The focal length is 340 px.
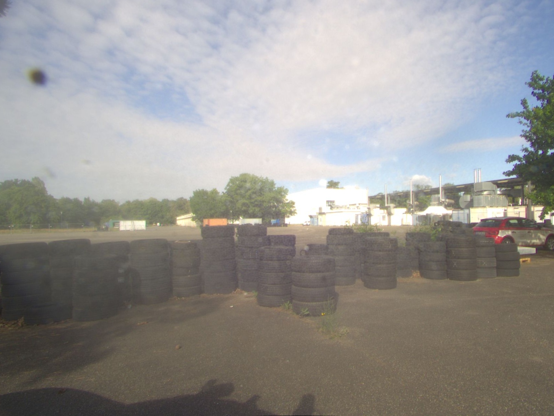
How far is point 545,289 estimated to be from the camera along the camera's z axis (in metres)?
6.63

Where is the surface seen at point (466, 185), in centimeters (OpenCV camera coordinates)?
(3235, -373, 5647)

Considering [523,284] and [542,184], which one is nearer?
[523,284]

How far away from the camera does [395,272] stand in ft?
22.4

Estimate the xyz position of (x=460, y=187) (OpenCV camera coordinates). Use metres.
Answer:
(34.03, -3.58, 61.13)

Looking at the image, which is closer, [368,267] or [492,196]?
[368,267]

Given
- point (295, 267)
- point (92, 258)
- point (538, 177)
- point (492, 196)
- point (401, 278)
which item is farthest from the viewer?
point (492, 196)

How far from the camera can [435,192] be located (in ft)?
223

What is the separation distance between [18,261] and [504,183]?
6385cm

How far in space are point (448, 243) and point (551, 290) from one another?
2.21 metres

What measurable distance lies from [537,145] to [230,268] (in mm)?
14056

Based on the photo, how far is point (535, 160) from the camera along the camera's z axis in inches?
453

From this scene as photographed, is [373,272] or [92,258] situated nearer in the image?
[92,258]

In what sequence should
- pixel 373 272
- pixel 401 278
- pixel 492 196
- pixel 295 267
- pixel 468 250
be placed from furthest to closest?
pixel 492 196, pixel 401 278, pixel 468 250, pixel 373 272, pixel 295 267

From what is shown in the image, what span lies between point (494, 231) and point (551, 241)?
290 centimetres

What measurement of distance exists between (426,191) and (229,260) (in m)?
65.5

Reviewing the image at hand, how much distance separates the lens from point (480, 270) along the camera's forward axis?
808 cm

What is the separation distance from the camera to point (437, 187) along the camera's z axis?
61448mm

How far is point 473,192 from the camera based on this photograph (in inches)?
2174

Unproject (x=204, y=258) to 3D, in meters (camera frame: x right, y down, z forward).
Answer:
(-1.44, 0.96, 6.87)

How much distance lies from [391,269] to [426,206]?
237 feet

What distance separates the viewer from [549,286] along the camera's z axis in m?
6.91

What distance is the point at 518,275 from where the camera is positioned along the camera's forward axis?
26.7ft
